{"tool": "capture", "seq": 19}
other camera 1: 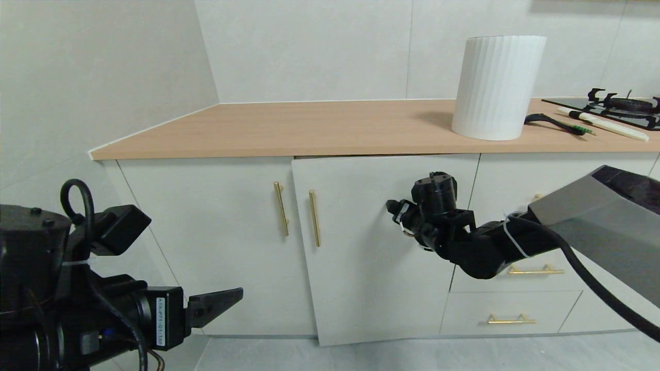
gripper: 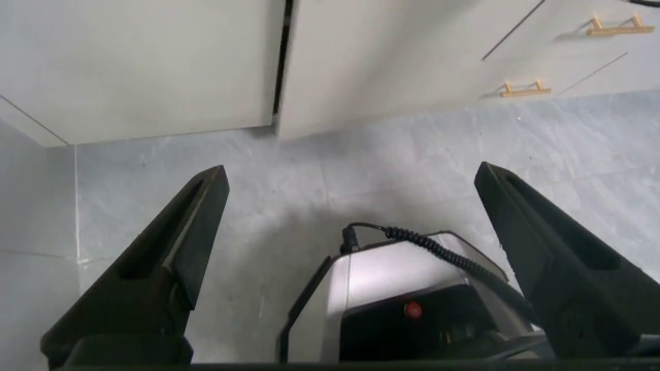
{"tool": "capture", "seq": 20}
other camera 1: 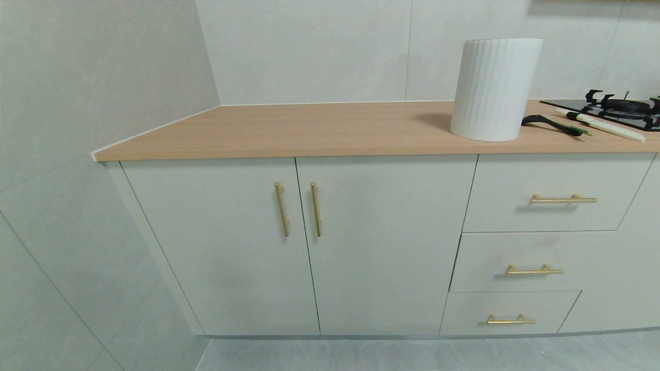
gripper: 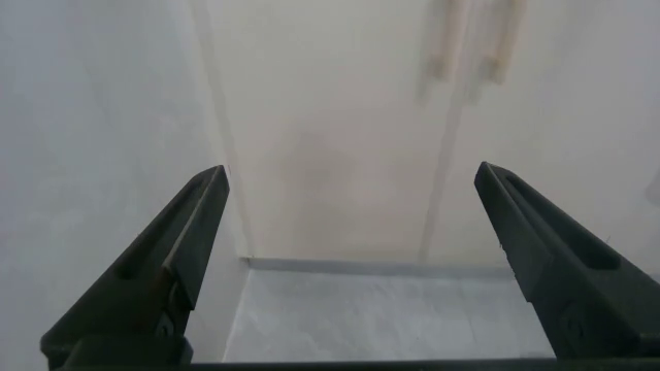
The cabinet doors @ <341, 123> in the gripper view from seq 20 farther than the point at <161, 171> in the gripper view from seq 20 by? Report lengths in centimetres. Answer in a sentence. The camera's distance to the cabinet doors @ <341, 123> in the gripper view from seq 20 is greater than its distance to the point at <161, 171> in the gripper view from seq 20 by 9.8 centimetres.
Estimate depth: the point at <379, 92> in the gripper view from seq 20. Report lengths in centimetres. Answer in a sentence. The distance from the camera to the point at <379, 92> in the gripper view from seq 20 comes out to 54.5 centimetres.
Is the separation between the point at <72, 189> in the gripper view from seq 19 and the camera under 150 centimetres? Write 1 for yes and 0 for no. 1
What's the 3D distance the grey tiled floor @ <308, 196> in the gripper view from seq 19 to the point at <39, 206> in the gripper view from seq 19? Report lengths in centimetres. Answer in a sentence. As the crow flies, the grey tiled floor @ <308, 196> in the gripper view from seq 19 to the point at <39, 206> in the gripper view from seq 19 is 52.6 centimetres.
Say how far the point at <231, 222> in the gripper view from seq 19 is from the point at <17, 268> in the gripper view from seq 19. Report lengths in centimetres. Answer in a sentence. distance from the point at <231, 222> in the gripper view from seq 19 to the point at <17, 268> in the gripper view from seq 19 is roughly 37.3 centimetres
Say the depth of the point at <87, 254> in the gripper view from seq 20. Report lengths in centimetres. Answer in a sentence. Seen from the camera, the point at <87, 254> in the gripper view from seq 20 lies at a depth of 36.1 centimetres.
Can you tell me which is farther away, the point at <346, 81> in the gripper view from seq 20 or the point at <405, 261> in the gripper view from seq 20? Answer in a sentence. Of the point at <346, 81> in the gripper view from seq 20 and the point at <405, 261> in the gripper view from seq 20, the one with the larger depth is the point at <405, 261> in the gripper view from seq 20.
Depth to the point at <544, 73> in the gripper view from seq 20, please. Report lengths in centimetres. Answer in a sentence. The z-distance from the camera to the point at <544, 73> in the gripper view from seq 20 is 51.3 centimetres.
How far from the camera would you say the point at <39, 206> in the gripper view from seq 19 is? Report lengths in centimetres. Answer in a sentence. Looking through the camera, the point at <39, 206> in the gripper view from seq 19 is about 58.8 centimetres away.
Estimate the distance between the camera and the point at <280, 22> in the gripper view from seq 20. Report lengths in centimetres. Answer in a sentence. In camera coordinates, the point at <280, 22> in the gripper view from seq 20 has a depth of 48.7 centimetres.
